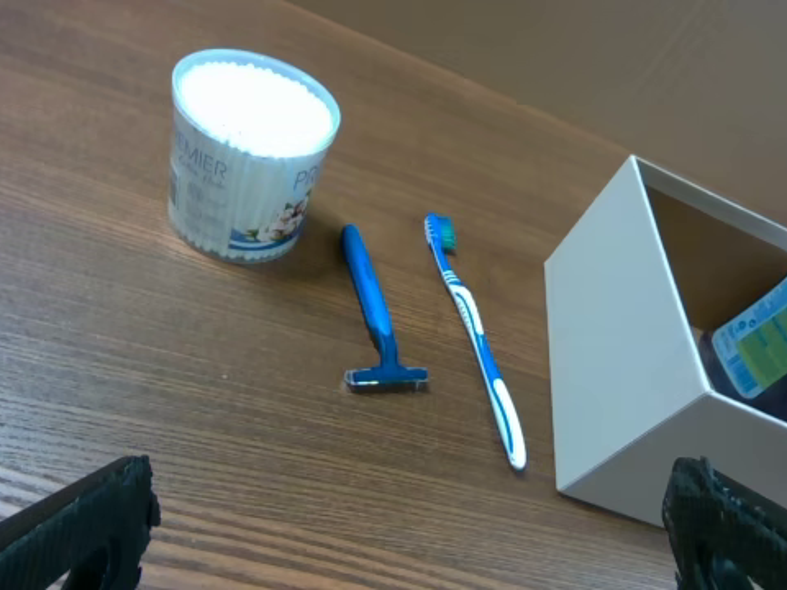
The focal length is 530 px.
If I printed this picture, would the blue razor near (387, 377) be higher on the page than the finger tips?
Yes.
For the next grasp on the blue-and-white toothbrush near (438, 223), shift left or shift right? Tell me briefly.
From what I can see, right.
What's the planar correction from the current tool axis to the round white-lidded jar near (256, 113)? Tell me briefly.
I'd say 7.4 cm left and 3.9 cm up.
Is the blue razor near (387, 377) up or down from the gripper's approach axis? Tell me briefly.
Move the gripper down.
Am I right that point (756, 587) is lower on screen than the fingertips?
Yes.
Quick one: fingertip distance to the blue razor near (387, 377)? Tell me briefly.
I estimate 17.3 cm.
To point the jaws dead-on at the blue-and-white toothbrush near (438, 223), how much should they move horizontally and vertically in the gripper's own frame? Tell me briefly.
The gripper should go 1.7 cm right and 4.5 cm down.
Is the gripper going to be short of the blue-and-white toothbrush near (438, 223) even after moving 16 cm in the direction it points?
yes
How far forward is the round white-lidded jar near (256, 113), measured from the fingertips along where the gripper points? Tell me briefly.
Approximately 19.4 cm.
